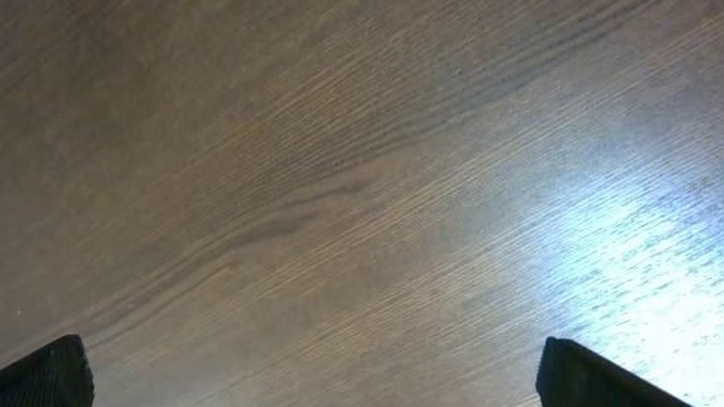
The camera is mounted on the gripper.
Prompt: Compute the depth of the spot at pixel <87, 399> in camera coordinates. No need to be exact.
Response: 0.09 m

Prompt: what is distance of the spot at pixel <231, 178> to the camera
No need to be exact.
Response: 0.29 m

Prompt: For the log: distance between the spot at pixel <582, 308> and the spot at pixel <246, 64>? No need to be exact.
Response: 0.26 m

Prompt: how far between the spot at pixel <231, 178> and the spot at pixel <340, 140>
No need to be exact.
Response: 0.07 m

